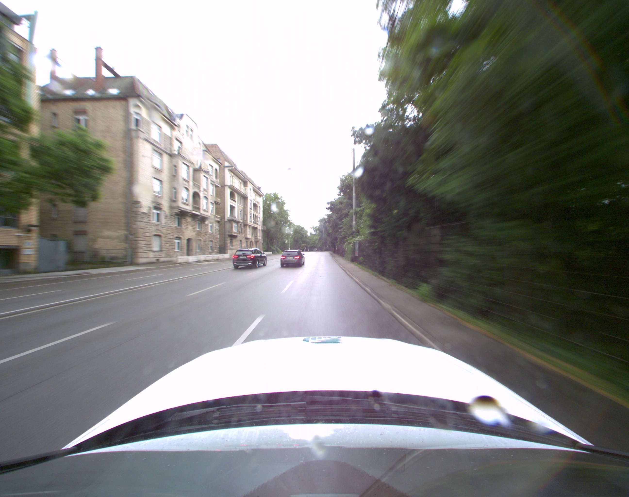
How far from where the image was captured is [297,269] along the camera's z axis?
16.6 meters

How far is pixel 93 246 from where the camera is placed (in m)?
25.5

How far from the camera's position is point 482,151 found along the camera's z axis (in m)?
2.52

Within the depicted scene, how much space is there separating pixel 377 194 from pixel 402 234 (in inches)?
67.9

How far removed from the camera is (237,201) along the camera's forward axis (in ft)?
178

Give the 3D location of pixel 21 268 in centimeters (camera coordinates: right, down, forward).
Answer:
(-2434, 171, 1924)

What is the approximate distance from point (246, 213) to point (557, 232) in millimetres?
59823

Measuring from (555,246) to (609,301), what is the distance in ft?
5.44

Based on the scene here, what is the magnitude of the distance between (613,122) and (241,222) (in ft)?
179

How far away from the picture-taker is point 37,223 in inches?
802

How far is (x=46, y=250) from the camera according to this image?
75.9 ft

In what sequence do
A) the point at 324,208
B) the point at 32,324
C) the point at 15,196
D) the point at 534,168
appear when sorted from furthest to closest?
the point at 324,208
the point at 15,196
the point at 32,324
the point at 534,168

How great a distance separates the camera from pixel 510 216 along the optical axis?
305 cm

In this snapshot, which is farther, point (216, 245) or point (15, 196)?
point (216, 245)

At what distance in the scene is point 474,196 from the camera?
9.65 ft

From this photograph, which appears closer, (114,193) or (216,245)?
(114,193)

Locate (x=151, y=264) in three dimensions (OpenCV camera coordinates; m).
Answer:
(-19.27, 1.92, 27.01)

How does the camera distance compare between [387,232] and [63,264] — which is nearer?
[387,232]

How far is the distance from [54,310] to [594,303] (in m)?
11.2

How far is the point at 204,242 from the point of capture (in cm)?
3891

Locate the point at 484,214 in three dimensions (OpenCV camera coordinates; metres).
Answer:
(2.27, -0.43, 3.22)

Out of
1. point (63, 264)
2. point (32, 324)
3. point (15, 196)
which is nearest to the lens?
point (32, 324)

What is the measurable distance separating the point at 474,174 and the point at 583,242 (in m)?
1.53
